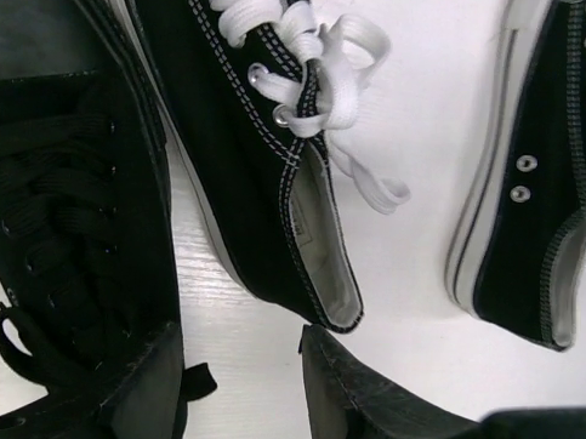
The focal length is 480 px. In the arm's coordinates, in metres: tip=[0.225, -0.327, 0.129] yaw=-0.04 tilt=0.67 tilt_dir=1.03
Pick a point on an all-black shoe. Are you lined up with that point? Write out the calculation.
All-black shoe: pixel (33, 90)
Going straight down, the gripper lands at: (181, 261)
Error right in the image: about -0.054 m
Error up in the image: about 0.076 m
Image right, in the arm's axes = (cos(yaw), sin(yaw)) = (cos(-0.04), sin(-0.04)) = (0.999, -0.040)
Image up, in the arm's axes = (-sin(yaw), cos(yaw)) = (0.040, 0.999)
Move = error right * image right + error up * image up = -0.054 * (0.999, -0.040) + 0.076 * (0.040, 0.999) = (-0.051, 0.078) m
Target = tip + move = (0.225, -0.327) + (-0.051, 0.078) = (0.174, -0.249) m
Length of the move = sqrt((-0.051)^2 + 0.078^2) = 0.093 m
Lined up (within 0.02 m)? 0.093 >= 0.02, so no
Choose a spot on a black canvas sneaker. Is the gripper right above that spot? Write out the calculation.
Black canvas sneaker: pixel (260, 87)
Going straight down, the gripper lands at: (181, 261)
Error right in the image: about 0.024 m
Error up in the image: about 0.075 m
Image right, in the arm's axes = (cos(yaw), sin(yaw)) = (cos(-0.04), sin(-0.04)) = (0.999, -0.040)
Image up, in the arm's axes = (-sin(yaw), cos(yaw)) = (0.040, 0.999)
Move = error right * image right + error up * image up = 0.024 * (0.999, -0.040) + 0.075 * (0.040, 0.999) = (0.027, 0.074) m
Target = tip + move = (0.225, -0.327) + (0.027, 0.074) = (0.252, -0.253) m
Length of the move = sqrt(0.027^2 + 0.074^2) = 0.079 m
Lined up (within 0.02 m)? 0.079 >= 0.02, so no
